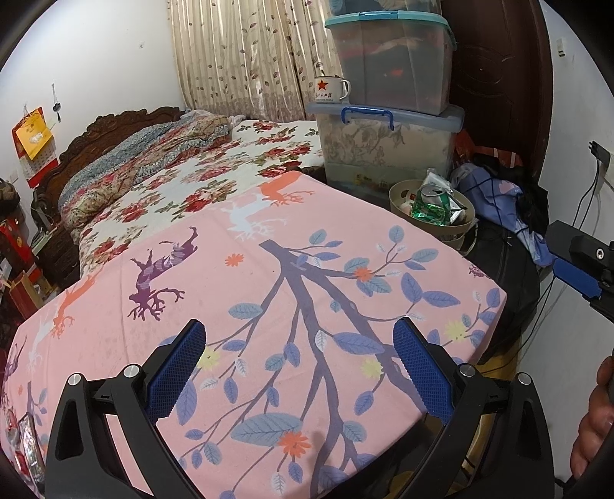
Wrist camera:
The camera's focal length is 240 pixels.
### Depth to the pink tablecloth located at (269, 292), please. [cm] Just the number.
31.9

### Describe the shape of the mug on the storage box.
The mug is roughly cylindrical, with a handle on one side.

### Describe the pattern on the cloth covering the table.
Branches, leaves, flowers and deer

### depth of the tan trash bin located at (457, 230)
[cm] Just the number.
40.9

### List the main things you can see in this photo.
Table, bed, curtains, storage boxes, mug, waste bin, gripper

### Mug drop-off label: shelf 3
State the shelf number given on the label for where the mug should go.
The mug should go on shelf 3.

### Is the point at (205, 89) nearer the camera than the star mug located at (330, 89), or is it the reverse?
star mug located at (330, 89)

